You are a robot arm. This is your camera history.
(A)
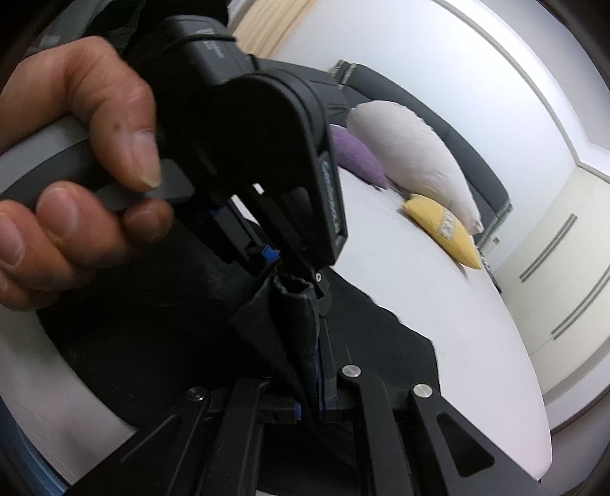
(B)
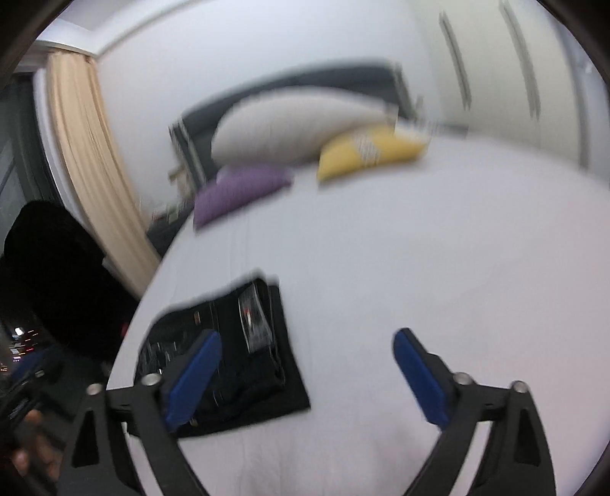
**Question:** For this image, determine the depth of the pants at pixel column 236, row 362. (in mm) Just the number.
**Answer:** 242

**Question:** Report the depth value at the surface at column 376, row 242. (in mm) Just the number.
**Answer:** 426

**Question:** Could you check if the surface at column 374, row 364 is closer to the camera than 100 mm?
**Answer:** Nope

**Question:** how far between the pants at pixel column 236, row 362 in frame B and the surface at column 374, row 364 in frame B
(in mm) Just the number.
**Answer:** 156

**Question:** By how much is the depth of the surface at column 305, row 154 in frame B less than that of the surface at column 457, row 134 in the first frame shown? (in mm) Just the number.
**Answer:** 328

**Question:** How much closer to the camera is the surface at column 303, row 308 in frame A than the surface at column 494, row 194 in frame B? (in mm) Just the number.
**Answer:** 361

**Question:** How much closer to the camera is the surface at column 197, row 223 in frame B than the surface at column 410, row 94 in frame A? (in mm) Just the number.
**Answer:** 593

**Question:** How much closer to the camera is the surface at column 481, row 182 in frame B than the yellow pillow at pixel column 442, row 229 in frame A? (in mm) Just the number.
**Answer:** 341

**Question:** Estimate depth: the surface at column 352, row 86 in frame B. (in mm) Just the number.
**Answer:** 1660

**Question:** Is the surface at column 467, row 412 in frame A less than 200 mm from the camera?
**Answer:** Nope

